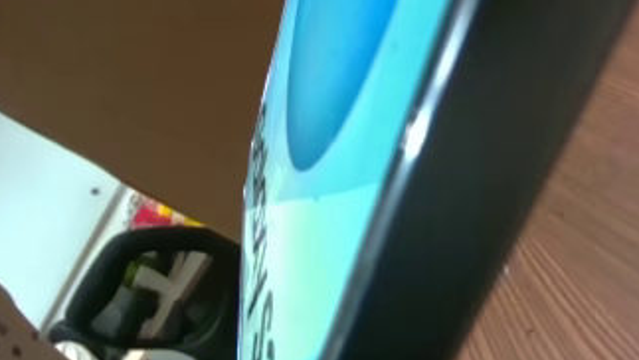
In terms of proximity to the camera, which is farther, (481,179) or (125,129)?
(125,129)

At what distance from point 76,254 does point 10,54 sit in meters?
1.915

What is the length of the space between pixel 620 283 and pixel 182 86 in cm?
57.5

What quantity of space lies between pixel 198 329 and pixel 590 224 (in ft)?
4.380

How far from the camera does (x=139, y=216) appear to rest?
2471 mm

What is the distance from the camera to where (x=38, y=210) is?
2478 millimetres

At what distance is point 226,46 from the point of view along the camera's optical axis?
31.62 inches

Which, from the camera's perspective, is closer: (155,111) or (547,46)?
(547,46)

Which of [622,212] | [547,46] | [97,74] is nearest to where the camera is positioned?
[547,46]

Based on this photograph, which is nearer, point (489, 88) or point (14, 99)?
point (489, 88)

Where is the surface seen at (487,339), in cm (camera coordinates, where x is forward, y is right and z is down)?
(49.1, 12.5, 12.0)

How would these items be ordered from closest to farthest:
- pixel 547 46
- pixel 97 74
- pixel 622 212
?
pixel 547 46
pixel 622 212
pixel 97 74

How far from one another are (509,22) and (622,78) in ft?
1.729

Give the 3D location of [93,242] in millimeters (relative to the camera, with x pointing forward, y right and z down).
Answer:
(2544, -918, 253)

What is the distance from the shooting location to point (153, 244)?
150.2cm

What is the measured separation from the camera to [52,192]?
2474 mm

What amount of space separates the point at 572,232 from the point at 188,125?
521mm

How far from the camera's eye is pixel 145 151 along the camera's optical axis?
845 millimetres

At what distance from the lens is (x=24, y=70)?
793 mm

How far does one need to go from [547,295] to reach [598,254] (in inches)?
1.84

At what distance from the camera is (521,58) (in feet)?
0.106

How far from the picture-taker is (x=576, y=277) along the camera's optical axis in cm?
44.2

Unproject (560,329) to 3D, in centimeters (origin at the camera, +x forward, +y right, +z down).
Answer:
(43.0, 15.7, 9.8)
